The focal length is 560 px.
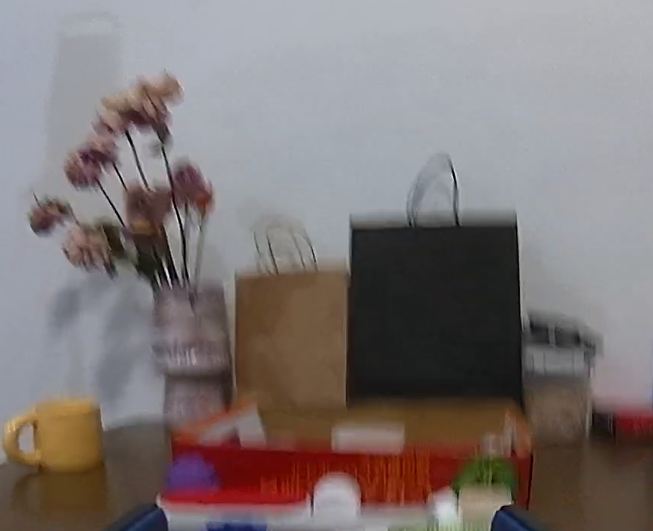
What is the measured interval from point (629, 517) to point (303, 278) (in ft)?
2.046

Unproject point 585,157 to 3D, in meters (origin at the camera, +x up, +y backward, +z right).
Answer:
(0.197, -0.872, 0.430)

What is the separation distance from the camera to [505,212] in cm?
89.8

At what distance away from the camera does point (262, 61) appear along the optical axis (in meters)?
1.033

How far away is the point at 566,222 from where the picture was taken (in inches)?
34.31

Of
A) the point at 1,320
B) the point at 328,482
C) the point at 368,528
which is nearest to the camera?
the point at 368,528

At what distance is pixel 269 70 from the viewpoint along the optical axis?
102.6 cm

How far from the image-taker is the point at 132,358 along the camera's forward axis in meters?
1.053

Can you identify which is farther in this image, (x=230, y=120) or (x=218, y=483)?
(x=230, y=120)

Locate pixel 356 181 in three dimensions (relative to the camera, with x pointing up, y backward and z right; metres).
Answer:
(0.145, -0.964, 0.051)

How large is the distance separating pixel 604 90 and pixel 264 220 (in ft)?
2.127

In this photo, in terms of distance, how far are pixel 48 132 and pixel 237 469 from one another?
100.9 centimetres

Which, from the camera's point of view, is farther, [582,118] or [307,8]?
[307,8]

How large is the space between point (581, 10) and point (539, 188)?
371mm

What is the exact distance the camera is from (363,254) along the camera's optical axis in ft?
2.774

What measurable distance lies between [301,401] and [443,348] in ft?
0.790

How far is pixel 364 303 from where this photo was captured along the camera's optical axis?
2.744 ft

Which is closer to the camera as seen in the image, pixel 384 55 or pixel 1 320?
pixel 384 55

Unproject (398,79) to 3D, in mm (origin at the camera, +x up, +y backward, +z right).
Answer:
(336, -963, 124)

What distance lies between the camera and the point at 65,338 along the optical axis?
109.9 cm

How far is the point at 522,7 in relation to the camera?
0.919 m

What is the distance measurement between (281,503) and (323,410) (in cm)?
26.8

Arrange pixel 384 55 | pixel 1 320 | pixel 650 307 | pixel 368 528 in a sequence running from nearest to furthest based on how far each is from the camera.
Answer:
pixel 368 528
pixel 650 307
pixel 384 55
pixel 1 320
